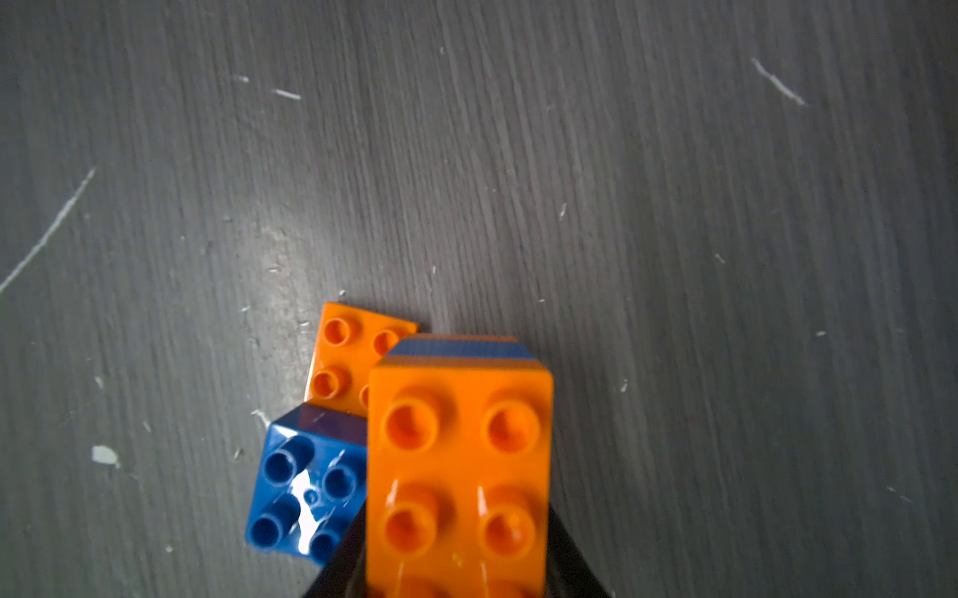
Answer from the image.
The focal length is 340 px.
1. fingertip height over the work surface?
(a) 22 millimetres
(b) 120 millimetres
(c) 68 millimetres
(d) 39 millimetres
a
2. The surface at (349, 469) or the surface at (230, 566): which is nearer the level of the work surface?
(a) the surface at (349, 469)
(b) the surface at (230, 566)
b
